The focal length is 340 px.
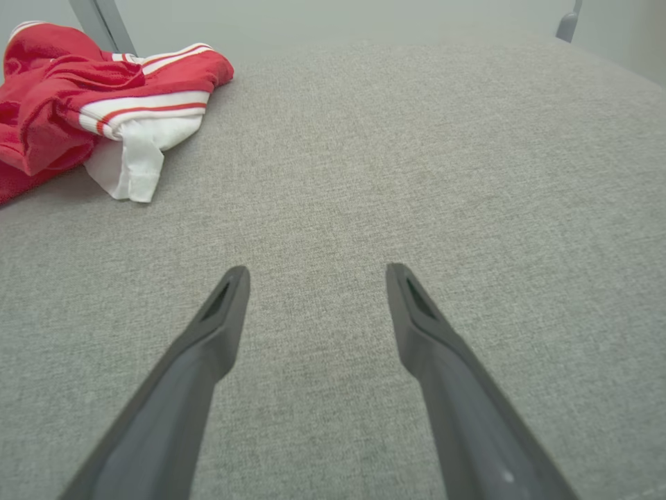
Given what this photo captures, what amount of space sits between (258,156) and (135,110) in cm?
8.0

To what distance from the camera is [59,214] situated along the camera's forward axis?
0.649 feet

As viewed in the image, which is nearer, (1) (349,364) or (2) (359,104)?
(1) (349,364)

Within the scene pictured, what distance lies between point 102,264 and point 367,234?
14.2 centimetres

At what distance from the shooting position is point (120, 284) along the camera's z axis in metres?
0.17

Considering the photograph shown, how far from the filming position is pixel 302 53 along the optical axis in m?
0.36

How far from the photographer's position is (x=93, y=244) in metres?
0.18

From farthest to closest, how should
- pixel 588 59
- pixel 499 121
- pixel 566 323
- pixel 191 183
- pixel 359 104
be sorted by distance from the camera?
pixel 588 59, pixel 359 104, pixel 499 121, pixel 191 183, pixel 566 323

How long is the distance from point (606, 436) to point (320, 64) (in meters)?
0.34

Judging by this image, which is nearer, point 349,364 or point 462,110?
point 349,364

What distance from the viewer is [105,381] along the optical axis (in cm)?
13.9

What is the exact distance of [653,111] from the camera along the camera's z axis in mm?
247

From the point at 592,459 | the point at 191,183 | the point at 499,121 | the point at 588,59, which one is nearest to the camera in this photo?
the point at 592,459

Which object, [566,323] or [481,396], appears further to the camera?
[566,323]

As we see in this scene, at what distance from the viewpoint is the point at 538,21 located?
0.79 meters

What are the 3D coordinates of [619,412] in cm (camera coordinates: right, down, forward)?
(10.7, 6.1, 13.2)

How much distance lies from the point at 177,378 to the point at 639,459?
159 millimetres

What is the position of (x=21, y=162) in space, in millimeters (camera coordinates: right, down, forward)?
(-182, -52, 181)

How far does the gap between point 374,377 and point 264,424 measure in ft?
0.15

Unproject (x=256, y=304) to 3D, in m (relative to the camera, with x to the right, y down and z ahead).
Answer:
(-0.036, 0.026, 0.158)

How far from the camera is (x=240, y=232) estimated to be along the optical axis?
18.3 cm

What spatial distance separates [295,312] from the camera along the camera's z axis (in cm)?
15.6

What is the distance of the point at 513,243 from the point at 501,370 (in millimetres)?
65
